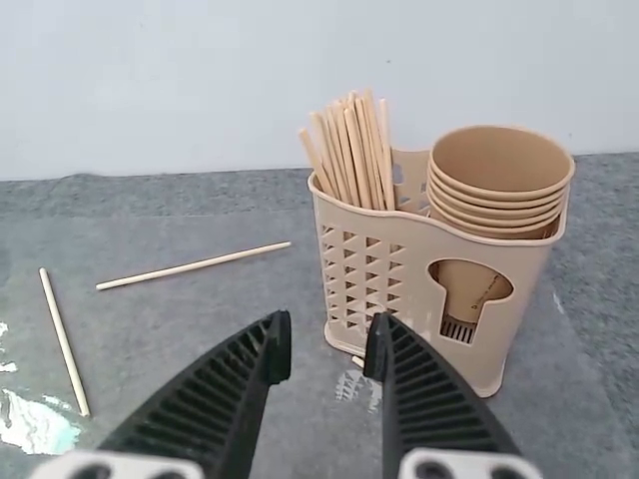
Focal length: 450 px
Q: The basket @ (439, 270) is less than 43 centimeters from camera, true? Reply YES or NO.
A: YES
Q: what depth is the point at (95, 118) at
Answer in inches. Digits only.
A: 20.8
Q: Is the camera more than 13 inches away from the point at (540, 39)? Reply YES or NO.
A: YES
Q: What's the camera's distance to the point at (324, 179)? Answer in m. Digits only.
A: 0.288
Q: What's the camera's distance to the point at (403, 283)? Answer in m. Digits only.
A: 0.289
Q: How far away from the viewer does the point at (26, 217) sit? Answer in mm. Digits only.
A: 524
